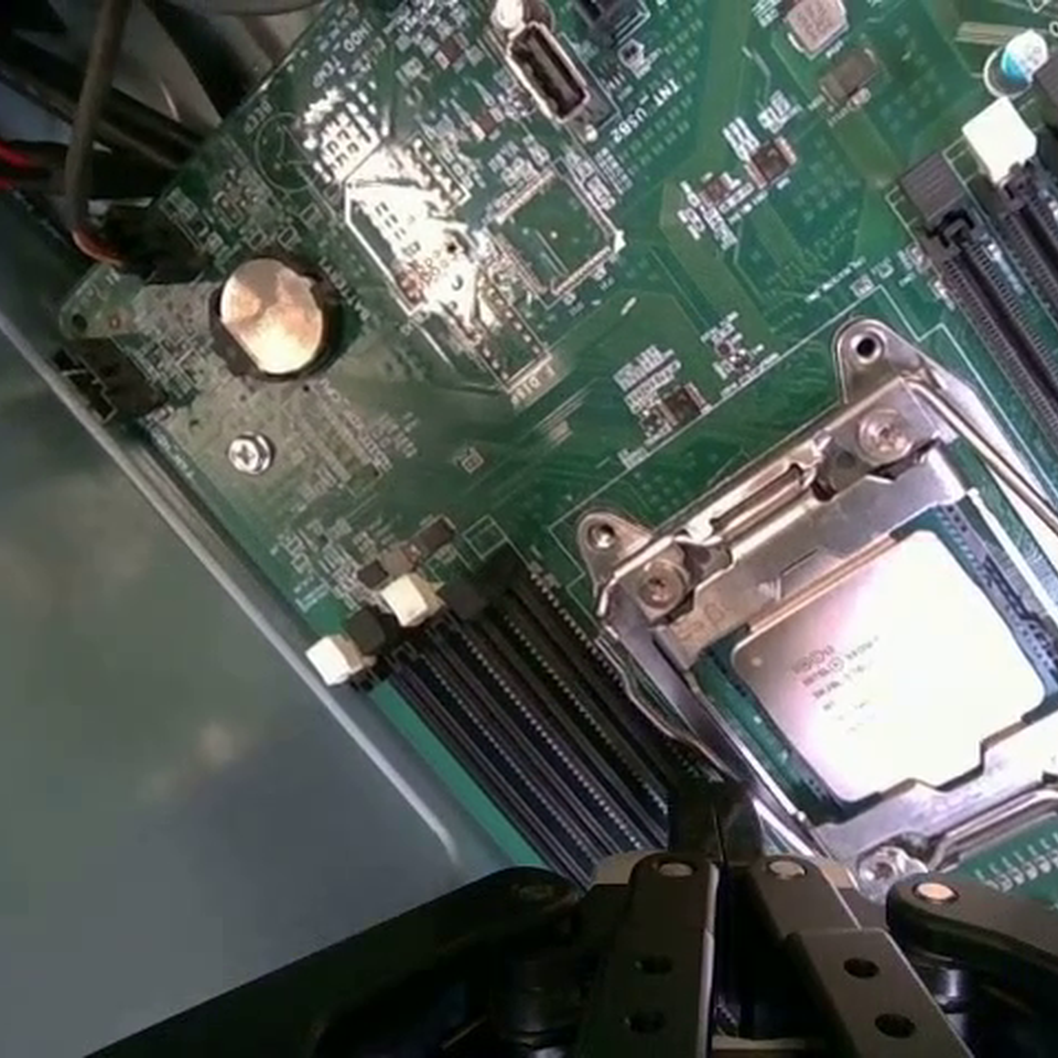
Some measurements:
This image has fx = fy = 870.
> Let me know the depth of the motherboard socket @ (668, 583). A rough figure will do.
about 15 cm
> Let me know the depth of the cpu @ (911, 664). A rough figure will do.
about 15 cm
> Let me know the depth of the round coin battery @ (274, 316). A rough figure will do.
about 15 cm
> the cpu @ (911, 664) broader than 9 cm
no
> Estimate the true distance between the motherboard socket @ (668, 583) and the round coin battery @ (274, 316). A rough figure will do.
about 8 cm
